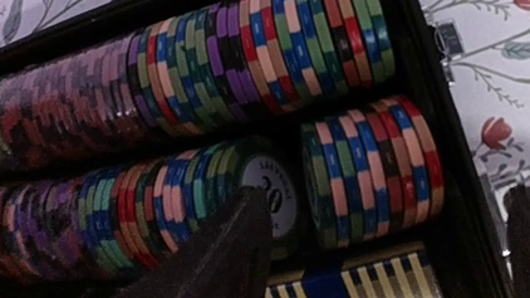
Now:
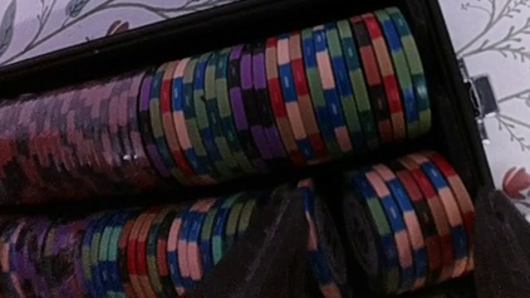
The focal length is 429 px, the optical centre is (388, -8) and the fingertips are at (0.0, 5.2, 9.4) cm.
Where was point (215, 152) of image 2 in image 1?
[195, 99]
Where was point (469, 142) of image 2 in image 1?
[433, 83]
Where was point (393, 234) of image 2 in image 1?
[356, 175]
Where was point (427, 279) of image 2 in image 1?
[391, 223]
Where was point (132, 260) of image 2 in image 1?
[122, 208]
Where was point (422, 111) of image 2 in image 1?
[384, 51]
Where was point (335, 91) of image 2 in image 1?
[301, 34]
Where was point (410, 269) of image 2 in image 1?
[372, 212]
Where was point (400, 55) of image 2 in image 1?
out of view
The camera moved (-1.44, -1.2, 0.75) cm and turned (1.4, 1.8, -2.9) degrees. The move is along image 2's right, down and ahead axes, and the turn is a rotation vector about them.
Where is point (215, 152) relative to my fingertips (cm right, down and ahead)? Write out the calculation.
Match in image 1: (195, 99)
Lens distortion: too large to triangulate
Estimated depth ≈ 10.1 cm
Right of the camera ≈ -4.5 cm
Down from the camera ≈ 4.2 cm
Offset = (right, down, depth) - fingertips = (-4.5, 4.2, 10.1) - (0.0, 5.2, 9.4) = (-4.5, -1.0, 0.7) cm
Is that point where the fingertips would close? maybe
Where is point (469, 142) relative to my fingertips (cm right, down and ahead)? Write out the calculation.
Match in image 1: (433, 83)
Lens distortion: small
Without the rotation = (433, 83) rotated by (-1.4, -1.8, 2.9) degrees = (415, 96)
Shift in x = 415 - 469 = -54 px
Pixels from centre = 415 - 388 = 27 px
Depth = (focal length * move right - pixels from centre * move ahead) / shift = (429 * (-1.44) - 27 * 0.75) / (-54) = (-617.76 - 20.25) / (-54) = -638.01 / (-54) = 11.8 cm
Right of the camera ≈ 2.3 cm
Down from the camera ≈ 4.4 cm
Offset = (right, down, depth) - fingertips = (2.3, 4.4, 11.8) - (0.0, 5.2, 9.4) = (2.3, -0.8, 2.4) cm
Is that point where the fingertips would close? no
